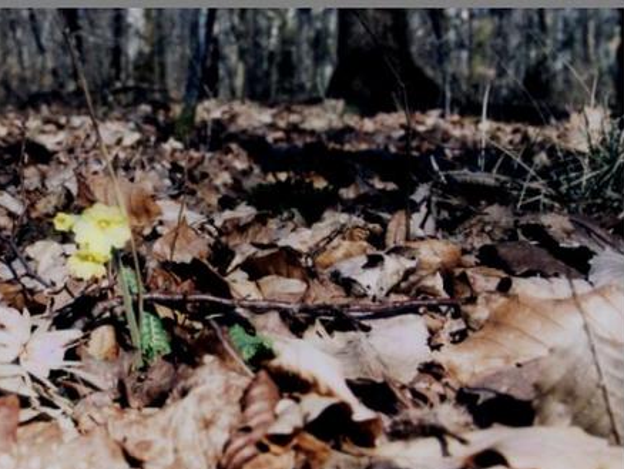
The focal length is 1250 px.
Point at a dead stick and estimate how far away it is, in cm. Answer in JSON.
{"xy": [299, 307], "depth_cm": 80.1}
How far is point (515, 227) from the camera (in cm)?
101.3
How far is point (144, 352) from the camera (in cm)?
78.1
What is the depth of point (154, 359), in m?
0.776
